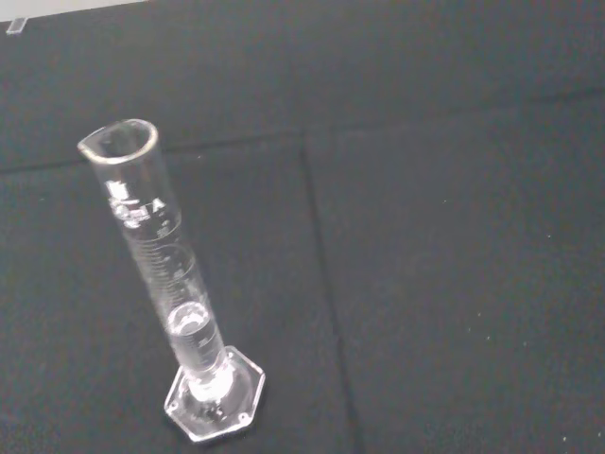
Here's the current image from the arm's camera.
Along the camera's viewing axis, the spot at x=291, y=225 is 47.0 centimeters out.
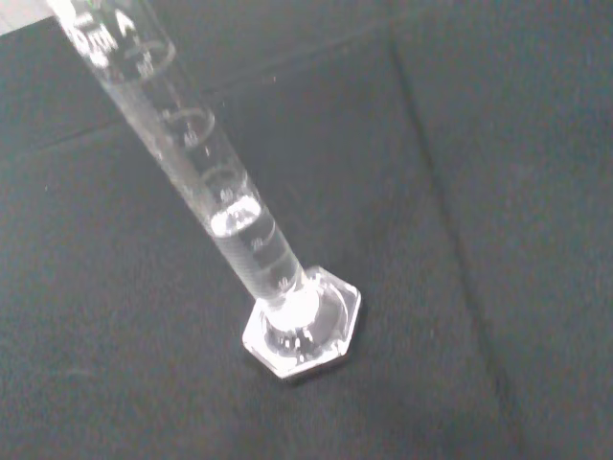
Along the camera's viewing axis, the spot at x=91, y=300 is 36.4 centimeters out.
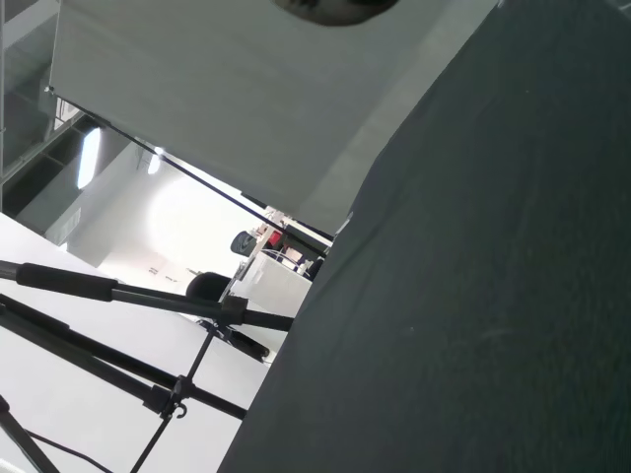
Along the camera's viewing axis, the spot at x=233, y=165 is 212.0 centimeters out.
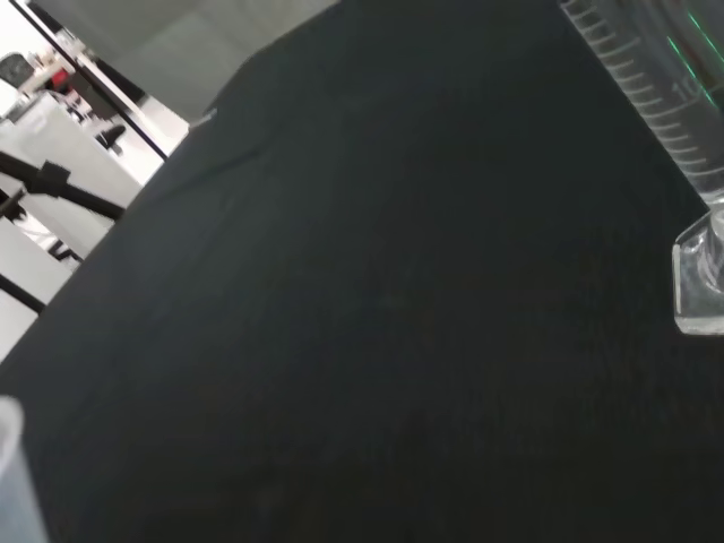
Along the camera's viewing axis, the spot at x=149, y=48 is 175.4 centimeters out.
